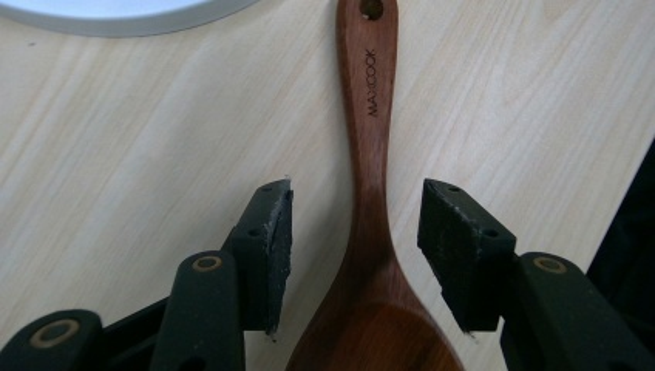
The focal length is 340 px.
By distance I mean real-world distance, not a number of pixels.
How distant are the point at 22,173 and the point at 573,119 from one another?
222mm

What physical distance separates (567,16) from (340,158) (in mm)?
118

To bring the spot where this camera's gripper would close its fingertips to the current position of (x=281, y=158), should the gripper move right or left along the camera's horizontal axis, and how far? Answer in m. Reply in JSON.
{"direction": "left", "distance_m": 0.028}

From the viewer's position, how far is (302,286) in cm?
13.3

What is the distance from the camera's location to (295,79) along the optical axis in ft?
0.436

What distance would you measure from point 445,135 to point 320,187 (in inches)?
2.22

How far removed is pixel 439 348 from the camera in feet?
0.395

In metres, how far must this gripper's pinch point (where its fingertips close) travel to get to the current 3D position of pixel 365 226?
0.014

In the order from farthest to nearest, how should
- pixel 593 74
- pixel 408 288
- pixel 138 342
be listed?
1. pixel 593 74
2. pixel 408 288
3. pixel 138 342

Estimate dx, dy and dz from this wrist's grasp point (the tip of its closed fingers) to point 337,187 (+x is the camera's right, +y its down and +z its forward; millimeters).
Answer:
(-6, -7, 21)

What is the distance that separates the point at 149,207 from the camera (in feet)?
0.418

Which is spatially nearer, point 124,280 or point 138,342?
point 138,342

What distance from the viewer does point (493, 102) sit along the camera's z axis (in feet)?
0.462

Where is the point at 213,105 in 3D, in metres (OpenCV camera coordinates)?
(-0.044, -0.031, 0.130)

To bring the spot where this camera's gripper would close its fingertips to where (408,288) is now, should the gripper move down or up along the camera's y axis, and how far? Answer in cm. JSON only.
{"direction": "down", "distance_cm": 3.0}

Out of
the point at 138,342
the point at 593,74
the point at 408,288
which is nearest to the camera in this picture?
the point at 138,342

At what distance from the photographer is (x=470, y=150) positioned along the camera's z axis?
140 millimetres

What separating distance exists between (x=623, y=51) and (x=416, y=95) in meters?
0.097

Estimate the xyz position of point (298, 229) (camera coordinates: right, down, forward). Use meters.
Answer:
(-0.011, 0.017, 0.133)

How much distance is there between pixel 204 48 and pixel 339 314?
112mm

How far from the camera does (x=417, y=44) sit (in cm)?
13.8

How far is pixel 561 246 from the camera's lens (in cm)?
14.3

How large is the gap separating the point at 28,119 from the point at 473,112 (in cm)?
17.3

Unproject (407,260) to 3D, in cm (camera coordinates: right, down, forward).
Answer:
(3.2, 3.1, 13.7)

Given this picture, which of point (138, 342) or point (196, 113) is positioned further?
point (196, 113)

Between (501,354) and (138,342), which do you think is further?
(501,354)

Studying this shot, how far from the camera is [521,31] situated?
0.142 metres
